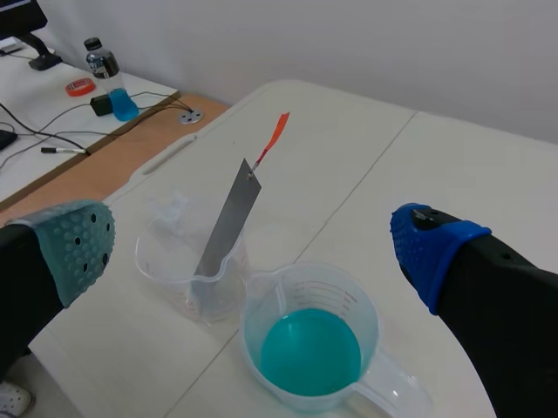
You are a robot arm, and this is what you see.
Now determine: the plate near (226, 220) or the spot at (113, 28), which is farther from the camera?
spot at (113, 28)
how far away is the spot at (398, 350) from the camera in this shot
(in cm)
29.4
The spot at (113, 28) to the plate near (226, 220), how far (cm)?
110.0
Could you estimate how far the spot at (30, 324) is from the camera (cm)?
8.2
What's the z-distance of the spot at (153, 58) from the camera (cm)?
107.4
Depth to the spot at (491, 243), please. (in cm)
8.1
